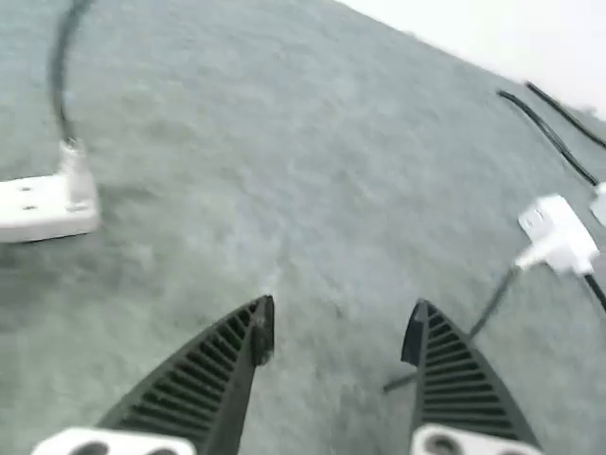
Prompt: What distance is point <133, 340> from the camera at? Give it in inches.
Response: 8.6 in.

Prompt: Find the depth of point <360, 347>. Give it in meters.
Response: 0.243 m.

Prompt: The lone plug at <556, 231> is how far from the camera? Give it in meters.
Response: 0.296 m.

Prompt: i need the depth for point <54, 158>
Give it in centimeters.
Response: 25.2 cm.

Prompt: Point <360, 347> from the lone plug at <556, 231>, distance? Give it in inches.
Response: 6.5 in.

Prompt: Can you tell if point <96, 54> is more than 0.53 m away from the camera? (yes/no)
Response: No.

